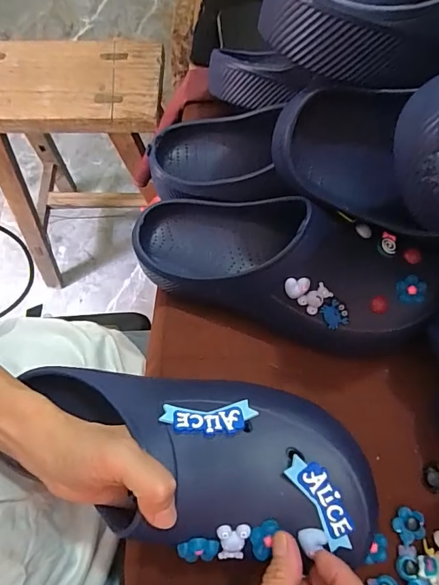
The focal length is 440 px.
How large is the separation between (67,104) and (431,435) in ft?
2.265

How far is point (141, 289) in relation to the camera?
1147 millimetres

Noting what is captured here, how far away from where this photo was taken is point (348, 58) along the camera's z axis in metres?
0.299

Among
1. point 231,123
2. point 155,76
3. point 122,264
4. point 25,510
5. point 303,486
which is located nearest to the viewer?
point 303,486

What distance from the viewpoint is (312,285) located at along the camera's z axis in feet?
1.129

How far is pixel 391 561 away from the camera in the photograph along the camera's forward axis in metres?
0.325

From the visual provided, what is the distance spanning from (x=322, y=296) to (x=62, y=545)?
32.4 cm

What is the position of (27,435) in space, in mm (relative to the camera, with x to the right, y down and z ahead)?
(-123, 92, 280)

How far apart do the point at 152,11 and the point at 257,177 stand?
4.924 feet

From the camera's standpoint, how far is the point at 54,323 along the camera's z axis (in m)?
0.512

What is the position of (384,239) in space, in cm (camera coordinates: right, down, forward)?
(13.8, -4.3, 36.2)

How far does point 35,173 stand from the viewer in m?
1.362

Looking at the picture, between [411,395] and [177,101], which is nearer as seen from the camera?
[411,395]

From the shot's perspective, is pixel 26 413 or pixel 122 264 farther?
pixel 122 264

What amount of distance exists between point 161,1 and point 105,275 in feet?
3.468

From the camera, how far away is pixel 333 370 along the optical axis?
38.4cm

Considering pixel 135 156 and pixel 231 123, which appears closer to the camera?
pixel 231 123

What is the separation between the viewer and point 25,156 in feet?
4.369

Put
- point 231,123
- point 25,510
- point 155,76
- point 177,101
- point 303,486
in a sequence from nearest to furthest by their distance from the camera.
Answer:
1. point 303,486
2. point 25,510
3. point 231,123
4. point 177,101
5. point 155,76

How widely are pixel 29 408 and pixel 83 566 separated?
218mm

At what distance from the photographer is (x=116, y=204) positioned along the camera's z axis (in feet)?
3.477

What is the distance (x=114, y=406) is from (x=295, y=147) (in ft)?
0.758

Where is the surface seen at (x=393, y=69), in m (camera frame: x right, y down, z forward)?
(0.119, -0.150, 0.302)
